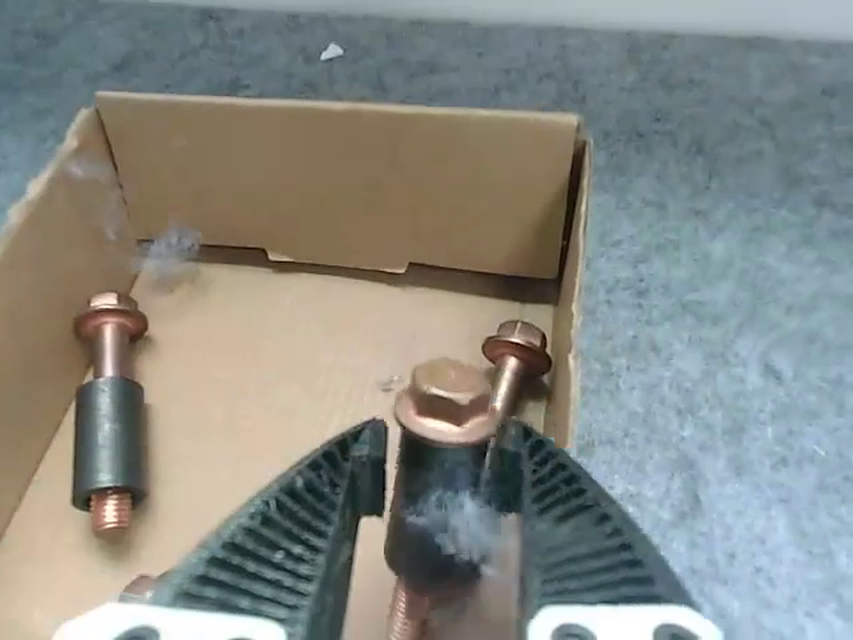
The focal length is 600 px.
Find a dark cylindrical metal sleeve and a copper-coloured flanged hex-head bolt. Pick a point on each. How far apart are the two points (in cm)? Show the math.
Dark cylindrical metal sleeve: pixel (111, 403), depth ≈ 17.0 cm
Copper-coloured flanged hex-head bolt: pixel (516, 350), depth ≈ 17.0 cm
Offset across the image ≈ 11.5 cm
Depth offset = 17.0 − 17.0 = 0.0 cm
Total distance = √(offset across the image² + depth offset²) = √(11.5² + 0.0²) = 11.5 cm
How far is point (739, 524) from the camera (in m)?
0.16
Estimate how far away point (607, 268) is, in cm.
20.2
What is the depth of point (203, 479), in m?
0.17
